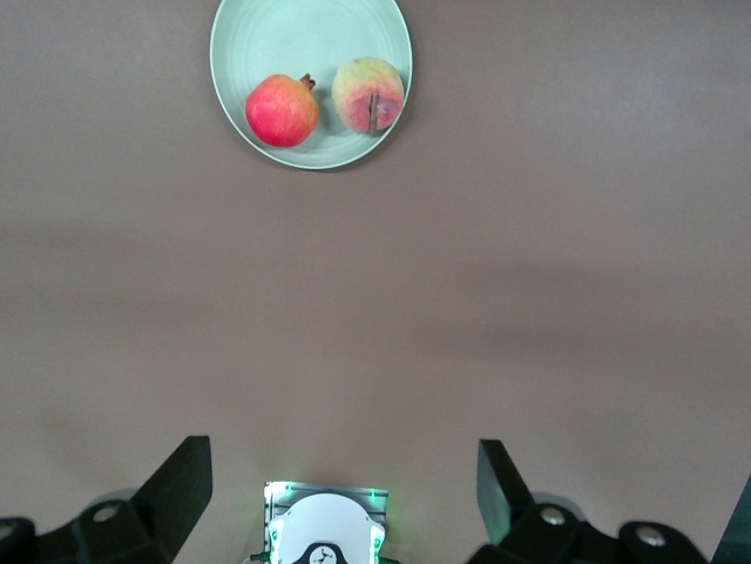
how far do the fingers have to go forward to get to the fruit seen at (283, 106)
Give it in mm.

350mm

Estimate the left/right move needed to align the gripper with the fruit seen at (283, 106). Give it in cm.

left 8.8cm

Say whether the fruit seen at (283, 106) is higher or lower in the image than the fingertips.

higher

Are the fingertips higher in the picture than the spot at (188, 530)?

yes

